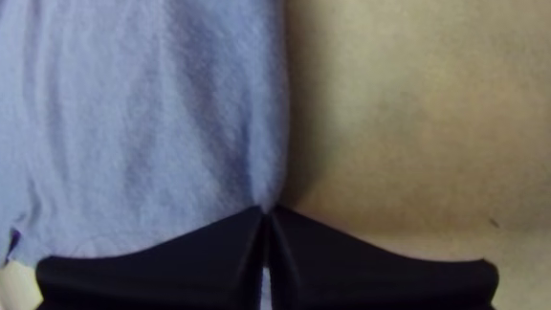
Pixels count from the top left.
lens-to-spot at (x=526, y=292) distance: 0.081 m
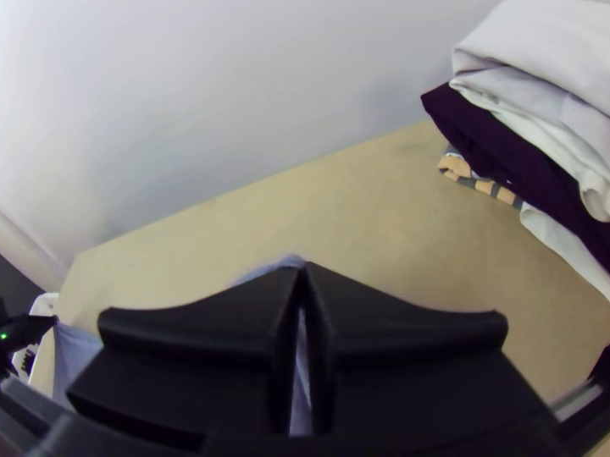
lens-to-spot at (x=286, y=255) distance: 0.294 m
